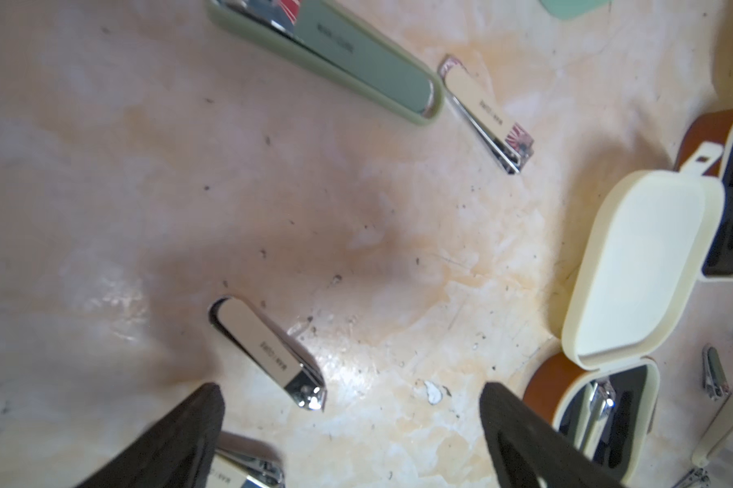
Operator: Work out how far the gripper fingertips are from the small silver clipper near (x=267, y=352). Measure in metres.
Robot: 0.033
